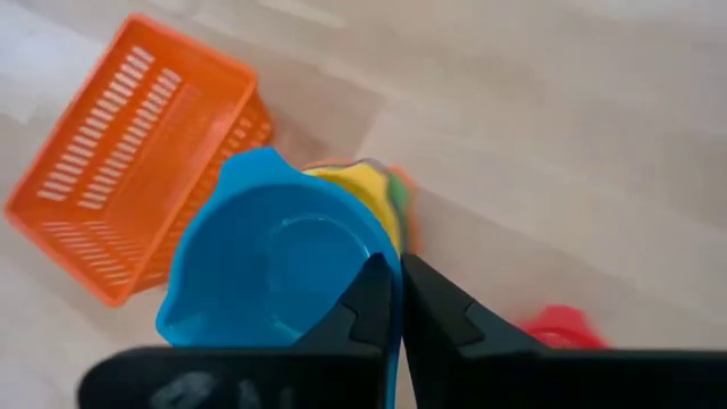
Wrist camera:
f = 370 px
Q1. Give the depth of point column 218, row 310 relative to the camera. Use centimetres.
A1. 11.4 centimetres

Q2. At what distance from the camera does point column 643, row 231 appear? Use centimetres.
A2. 20.0 centimetres

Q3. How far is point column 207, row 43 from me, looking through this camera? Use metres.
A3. 0.292 metres

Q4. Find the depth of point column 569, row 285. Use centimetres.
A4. 20.3 centimetres

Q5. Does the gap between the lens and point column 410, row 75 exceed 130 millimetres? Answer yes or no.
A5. Yes

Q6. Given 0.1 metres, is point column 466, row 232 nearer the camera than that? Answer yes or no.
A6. No

